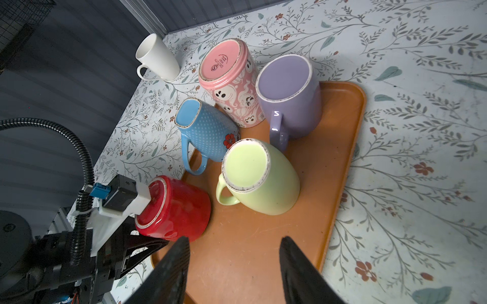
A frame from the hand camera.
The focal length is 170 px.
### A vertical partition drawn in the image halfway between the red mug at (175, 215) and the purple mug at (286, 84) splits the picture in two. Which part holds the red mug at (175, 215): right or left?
left

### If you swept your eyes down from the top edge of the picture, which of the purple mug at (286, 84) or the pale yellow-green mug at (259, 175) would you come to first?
the purple mug

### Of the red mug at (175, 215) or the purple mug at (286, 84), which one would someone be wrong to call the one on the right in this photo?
the red mug

